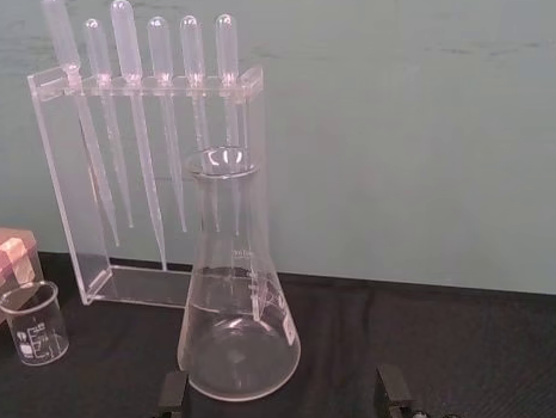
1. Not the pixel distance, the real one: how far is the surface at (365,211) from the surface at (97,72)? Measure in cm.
43.3
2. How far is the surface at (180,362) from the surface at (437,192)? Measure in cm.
44.2
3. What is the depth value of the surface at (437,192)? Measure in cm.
63.5
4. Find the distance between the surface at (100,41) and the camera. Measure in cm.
31.7
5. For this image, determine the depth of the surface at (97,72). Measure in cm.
32.8
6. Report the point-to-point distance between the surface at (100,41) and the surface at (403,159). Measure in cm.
42.3
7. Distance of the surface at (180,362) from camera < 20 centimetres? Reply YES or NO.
NO.
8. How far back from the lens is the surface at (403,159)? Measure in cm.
62.5
